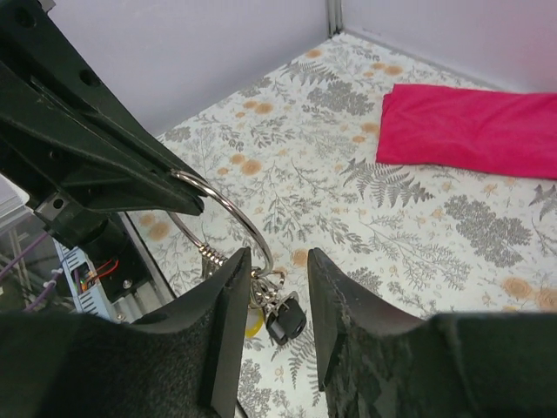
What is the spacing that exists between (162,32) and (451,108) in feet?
1.975

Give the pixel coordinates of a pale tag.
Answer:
(252, 324)

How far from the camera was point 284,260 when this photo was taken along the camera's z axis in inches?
20.19

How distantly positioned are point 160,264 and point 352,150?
1.283ft

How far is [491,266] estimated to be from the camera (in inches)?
17.77

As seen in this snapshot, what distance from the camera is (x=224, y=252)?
0.539 metres

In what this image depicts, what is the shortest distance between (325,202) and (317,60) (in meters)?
0.455

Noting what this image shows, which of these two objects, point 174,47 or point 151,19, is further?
point 174,47

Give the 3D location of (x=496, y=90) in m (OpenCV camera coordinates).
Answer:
(0.429, -0.245, 0.673)

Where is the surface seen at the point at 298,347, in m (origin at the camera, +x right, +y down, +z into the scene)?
(0.022, 0.171, 0.431)

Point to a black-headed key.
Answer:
(285, 320)

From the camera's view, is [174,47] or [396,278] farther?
[174,47]

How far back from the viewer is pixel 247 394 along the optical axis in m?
0.408

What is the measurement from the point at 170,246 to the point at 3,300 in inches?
11.88

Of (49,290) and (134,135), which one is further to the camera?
(49,290)

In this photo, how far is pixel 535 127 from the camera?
0.562m

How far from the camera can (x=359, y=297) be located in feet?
0.297

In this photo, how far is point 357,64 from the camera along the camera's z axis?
0.803 meters

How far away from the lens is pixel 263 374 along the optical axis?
41.9 centimetres
